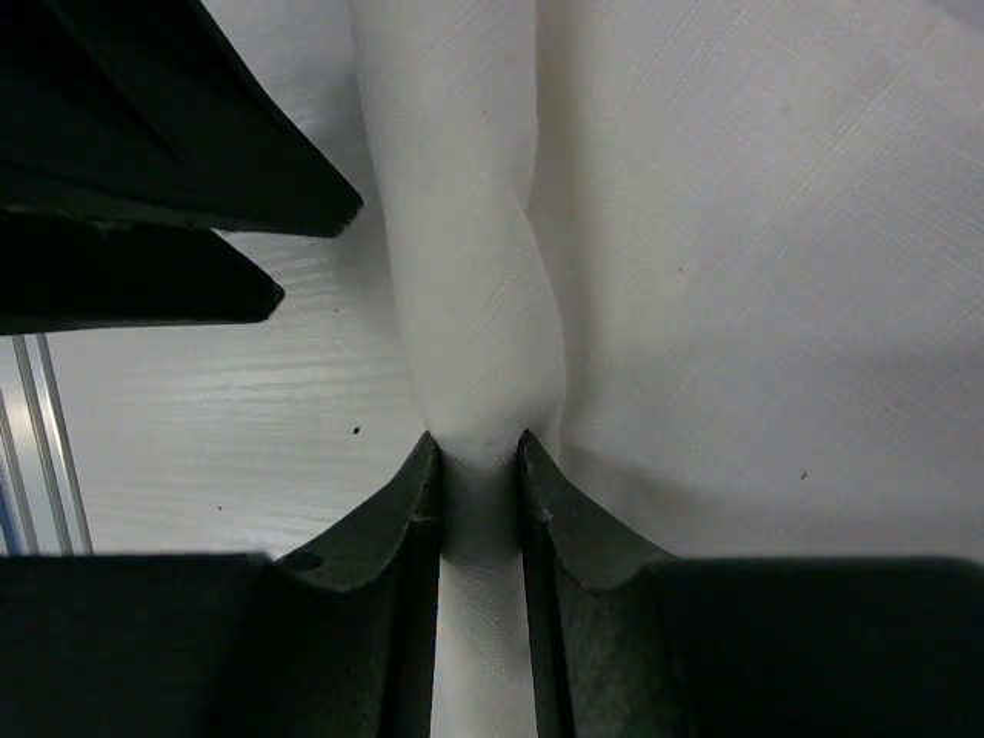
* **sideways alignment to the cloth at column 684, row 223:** right: 4 centimeters
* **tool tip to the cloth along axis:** 2 centimeters
